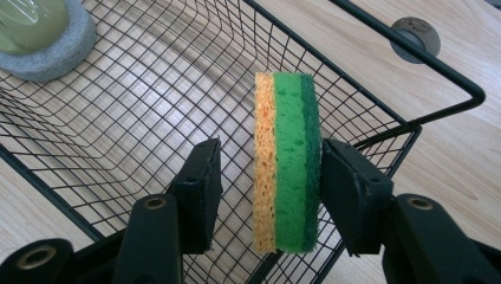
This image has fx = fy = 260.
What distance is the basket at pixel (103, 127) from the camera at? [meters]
I'd estimate 0.203 meters.
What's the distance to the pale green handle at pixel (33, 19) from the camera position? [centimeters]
17.8 centimeters.
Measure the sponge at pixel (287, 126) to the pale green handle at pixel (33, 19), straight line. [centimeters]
About 19.6 centimeters.
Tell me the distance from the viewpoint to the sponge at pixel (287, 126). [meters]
Its depth is about 0.111 meters.
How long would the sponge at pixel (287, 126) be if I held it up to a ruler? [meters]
0.080 meters, roughly.
